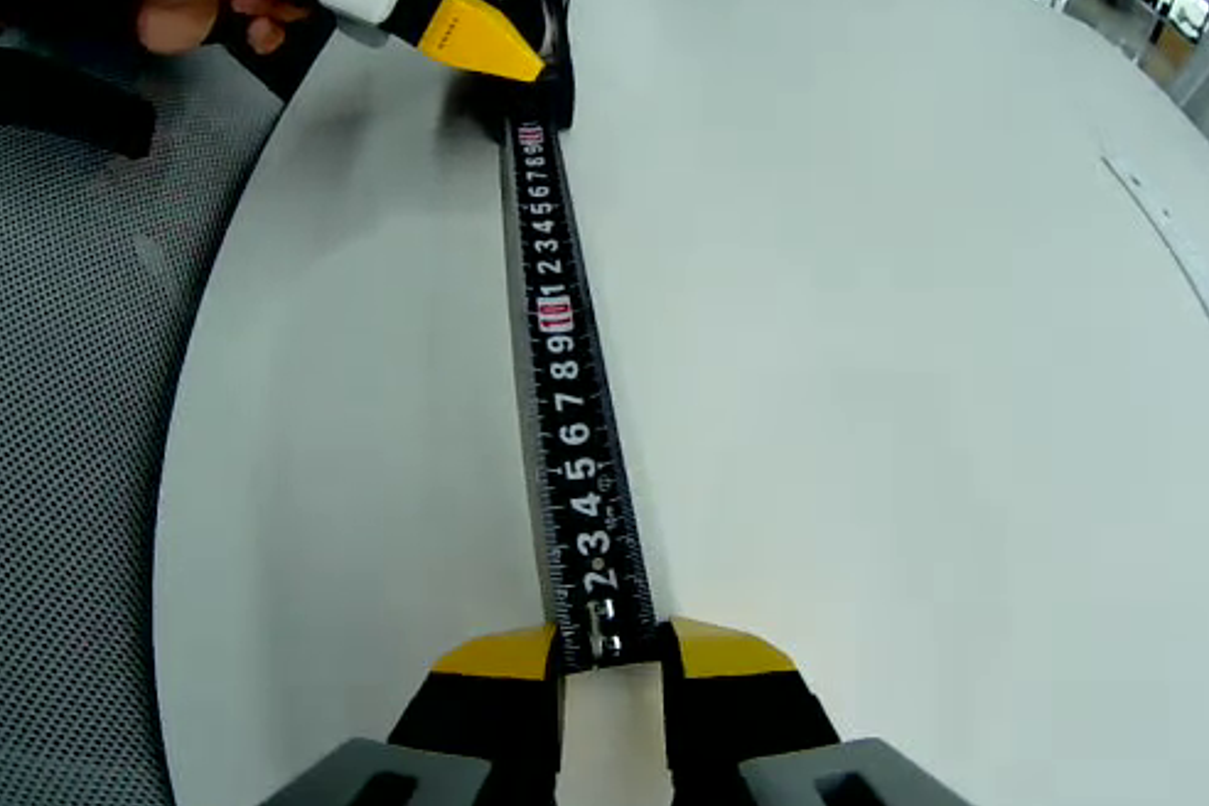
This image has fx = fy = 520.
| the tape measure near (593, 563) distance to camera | 0.121 meters |
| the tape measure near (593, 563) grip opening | 0.025 meters |
